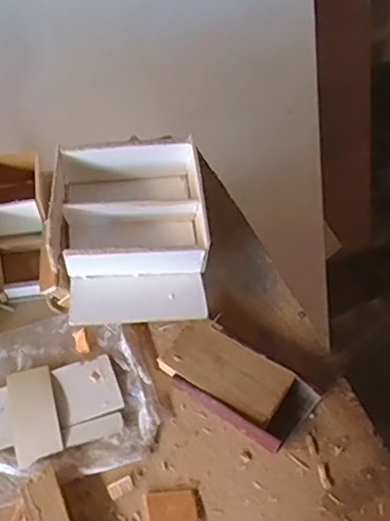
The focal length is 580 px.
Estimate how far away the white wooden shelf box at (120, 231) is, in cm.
53.0
